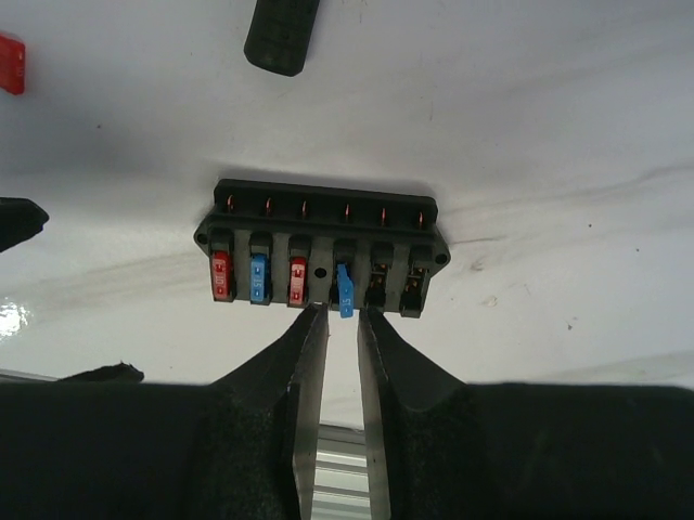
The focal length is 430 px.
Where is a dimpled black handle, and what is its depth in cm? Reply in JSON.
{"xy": [278, 40], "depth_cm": 14.1}
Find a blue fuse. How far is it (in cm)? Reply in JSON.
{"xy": [345, 286], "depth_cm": 16.3}
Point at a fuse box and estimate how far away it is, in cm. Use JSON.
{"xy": [297, 246], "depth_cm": 16.4}
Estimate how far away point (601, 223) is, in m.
0.192
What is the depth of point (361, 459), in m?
0.289
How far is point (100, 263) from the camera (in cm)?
20.6
